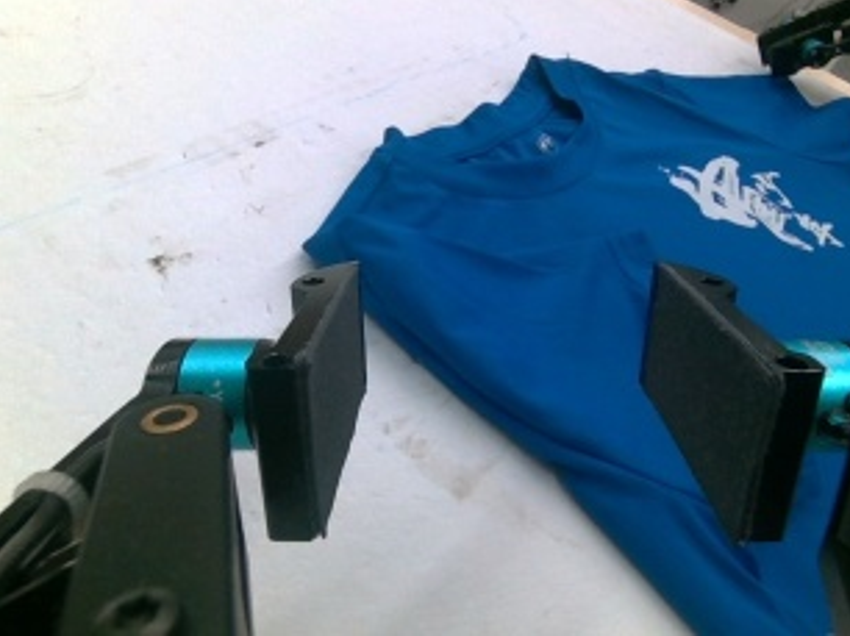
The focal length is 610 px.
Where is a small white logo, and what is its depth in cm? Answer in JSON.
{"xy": [754, 204], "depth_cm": 30.7}
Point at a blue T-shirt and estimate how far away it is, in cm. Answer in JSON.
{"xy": [506, 218], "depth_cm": 24.9}
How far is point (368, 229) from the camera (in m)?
0.19
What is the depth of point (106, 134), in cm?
23.0
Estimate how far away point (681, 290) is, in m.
0.10
